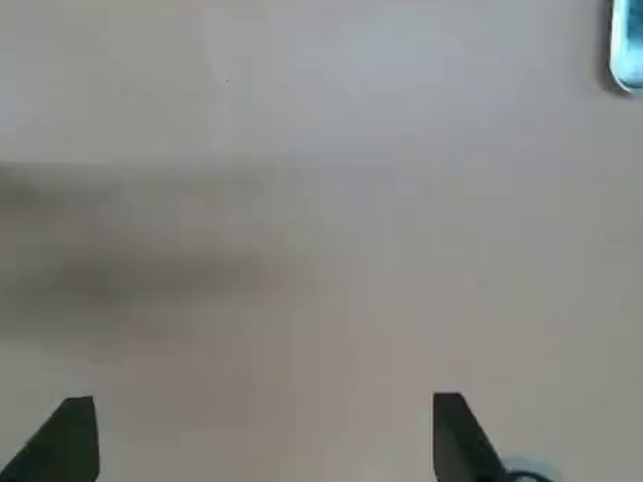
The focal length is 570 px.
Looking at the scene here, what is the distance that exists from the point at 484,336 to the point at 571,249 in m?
0.13

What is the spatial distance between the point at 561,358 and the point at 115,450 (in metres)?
0.50

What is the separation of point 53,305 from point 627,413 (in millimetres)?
631

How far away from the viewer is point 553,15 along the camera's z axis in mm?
549

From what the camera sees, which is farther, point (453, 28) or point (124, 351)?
point (124, 351)

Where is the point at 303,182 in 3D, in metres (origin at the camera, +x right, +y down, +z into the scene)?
(-0.019, -0.060, 0.579)

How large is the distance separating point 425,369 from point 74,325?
378 mm

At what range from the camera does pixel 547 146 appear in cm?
57.9

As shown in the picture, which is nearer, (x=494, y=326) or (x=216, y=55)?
(x=216, y=55)

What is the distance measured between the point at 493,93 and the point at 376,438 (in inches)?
15.28

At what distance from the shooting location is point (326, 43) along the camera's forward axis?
21.60 inches

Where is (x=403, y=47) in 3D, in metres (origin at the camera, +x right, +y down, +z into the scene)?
(0.080, -0.190, 0.552)

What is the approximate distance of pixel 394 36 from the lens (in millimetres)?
549

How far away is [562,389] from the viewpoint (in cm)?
63.9

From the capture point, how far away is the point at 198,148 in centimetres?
56.8

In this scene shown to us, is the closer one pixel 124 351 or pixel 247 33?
pixel 247 33

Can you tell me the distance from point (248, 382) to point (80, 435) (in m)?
0.51

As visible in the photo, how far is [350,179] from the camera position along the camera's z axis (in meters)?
0.58

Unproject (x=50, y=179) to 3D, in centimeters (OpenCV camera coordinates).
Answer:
(-27.7, -6.3, 57.0)

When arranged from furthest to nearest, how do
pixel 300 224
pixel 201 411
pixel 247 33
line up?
pixel 201 411
pixel 300 224
pixel 247 33

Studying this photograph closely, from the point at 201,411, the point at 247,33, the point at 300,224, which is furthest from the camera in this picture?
the point at 201,411

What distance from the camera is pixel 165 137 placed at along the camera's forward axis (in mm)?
564

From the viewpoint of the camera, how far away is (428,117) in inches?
22.37
